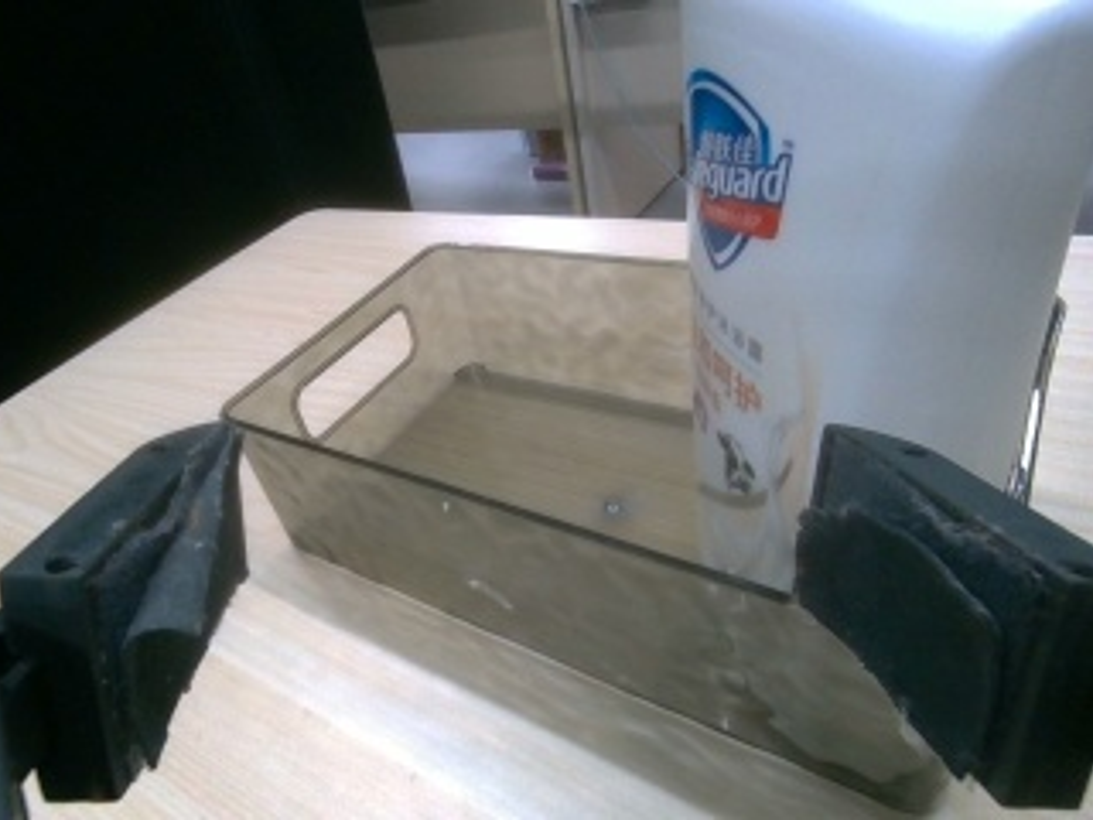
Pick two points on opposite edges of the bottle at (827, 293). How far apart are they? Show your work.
True size ≈ 7.0 cm
Edges: (695, 293), (1053, 293)
Apparent size = 1053 − 695 = 358 px
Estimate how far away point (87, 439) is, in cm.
46.2
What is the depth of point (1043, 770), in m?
0.067
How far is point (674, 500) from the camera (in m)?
0.308
